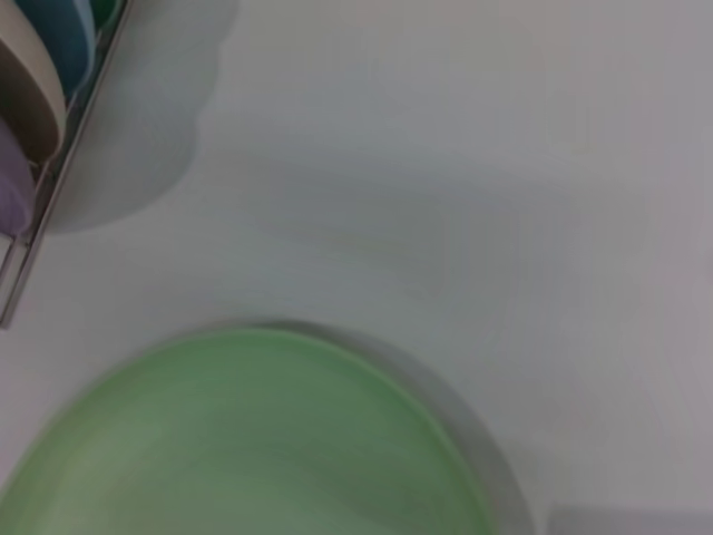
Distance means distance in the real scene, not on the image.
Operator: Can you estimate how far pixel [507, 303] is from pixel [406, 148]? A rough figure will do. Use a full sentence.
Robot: The vector from pixel [406, 148] to pixel [507, 303] has a length of 81 millimeters.
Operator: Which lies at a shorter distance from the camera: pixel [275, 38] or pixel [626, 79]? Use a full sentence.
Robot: From the camera's viewpoint, the closer of pixel [275, 38] and pixel [626, 79] is pixel [626, 79].
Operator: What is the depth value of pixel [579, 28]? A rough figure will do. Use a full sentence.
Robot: The camera depth at pixel [579, 28] is 283 millimeters.
